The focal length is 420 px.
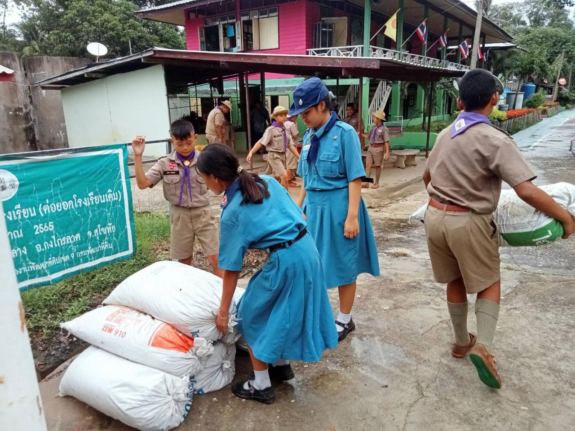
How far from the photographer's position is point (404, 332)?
2.84 metres

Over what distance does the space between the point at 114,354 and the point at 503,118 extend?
1883 cm

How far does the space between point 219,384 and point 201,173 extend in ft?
3.85

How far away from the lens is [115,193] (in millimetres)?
3342

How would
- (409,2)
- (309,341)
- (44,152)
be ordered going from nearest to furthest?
(309,341) → (44,152) → (409,2)

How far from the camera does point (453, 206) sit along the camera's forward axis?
2.15 meters

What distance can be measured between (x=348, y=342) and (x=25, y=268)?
2.23m

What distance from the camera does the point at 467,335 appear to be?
2490 mm

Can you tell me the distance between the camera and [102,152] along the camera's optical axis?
10.6 ft

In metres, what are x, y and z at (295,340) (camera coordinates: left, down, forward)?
(-0.04, 0.61, 2.03)

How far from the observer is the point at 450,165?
6.99 feet

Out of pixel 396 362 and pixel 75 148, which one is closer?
pixel 396 362

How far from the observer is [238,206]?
190cm

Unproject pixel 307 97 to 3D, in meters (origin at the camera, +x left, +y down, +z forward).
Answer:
(-0.12, -0.68, 2.41)

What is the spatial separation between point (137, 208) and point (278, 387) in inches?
191

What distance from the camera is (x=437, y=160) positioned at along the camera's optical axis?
221 centimetres

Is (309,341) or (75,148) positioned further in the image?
(75,148)

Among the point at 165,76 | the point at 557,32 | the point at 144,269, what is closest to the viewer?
the point at 144,269

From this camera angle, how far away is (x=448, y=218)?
2.15m

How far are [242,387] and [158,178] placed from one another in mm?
1617

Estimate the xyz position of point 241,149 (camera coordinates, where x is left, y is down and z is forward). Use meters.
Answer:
(1.61, -2.30, 14.62)

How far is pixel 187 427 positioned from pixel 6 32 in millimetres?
30156

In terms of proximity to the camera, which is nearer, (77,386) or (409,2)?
(77,386)
